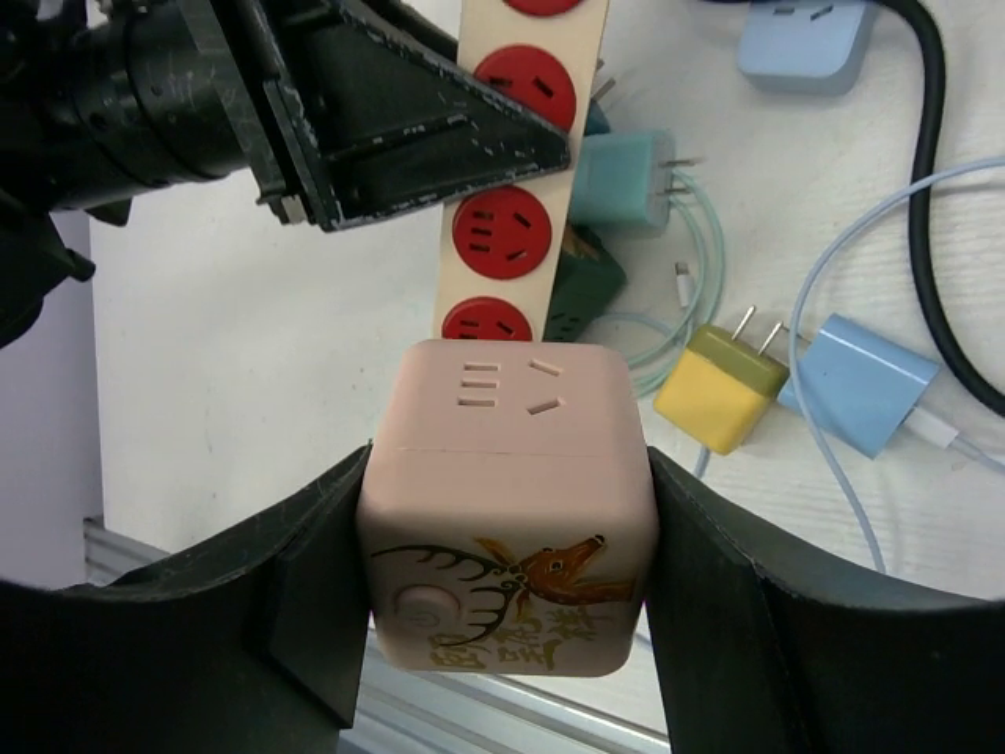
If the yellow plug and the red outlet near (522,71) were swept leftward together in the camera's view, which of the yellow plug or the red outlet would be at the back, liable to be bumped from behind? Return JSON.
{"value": "the yellow plug"}

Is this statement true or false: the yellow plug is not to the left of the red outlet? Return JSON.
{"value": "true"}

